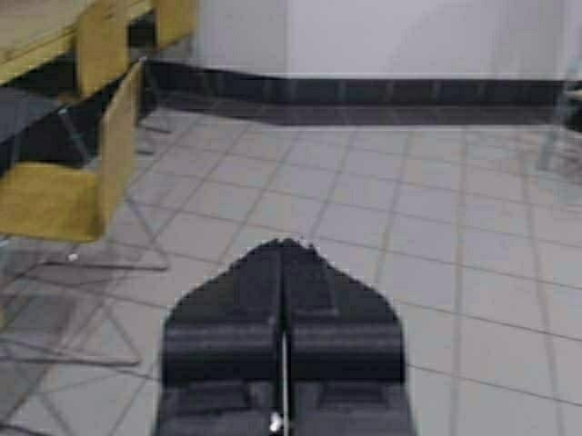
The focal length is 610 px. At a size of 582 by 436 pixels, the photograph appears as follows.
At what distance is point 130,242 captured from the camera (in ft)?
6.91

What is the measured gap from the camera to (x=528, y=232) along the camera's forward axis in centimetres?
224.4

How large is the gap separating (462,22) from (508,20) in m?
0.23

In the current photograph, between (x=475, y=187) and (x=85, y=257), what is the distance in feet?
5.08

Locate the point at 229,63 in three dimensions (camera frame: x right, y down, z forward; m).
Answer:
(-0.306, -0.845, 2.948)

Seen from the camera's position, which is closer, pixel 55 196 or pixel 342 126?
pixel 55 196

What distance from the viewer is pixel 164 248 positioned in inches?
82.24

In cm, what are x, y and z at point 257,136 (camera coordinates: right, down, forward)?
(-15.8, -45.6, 277.7)

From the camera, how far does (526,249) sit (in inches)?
84.76

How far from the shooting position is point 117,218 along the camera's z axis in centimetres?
222.5

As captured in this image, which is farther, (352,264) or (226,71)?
(226,71)

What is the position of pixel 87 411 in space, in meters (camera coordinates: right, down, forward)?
(-0.518, 0.448, 1.530)

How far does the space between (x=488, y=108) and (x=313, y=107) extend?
0.91 metres

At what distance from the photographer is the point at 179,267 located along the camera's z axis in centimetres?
200.4

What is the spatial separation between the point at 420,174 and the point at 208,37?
1219 mm

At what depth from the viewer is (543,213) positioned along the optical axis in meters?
2.35

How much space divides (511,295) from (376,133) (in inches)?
46.31

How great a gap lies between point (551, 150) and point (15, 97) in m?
2.23

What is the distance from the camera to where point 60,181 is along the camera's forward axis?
1721 mm

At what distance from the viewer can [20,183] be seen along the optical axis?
5.557 feet

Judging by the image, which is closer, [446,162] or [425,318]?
[425,318]
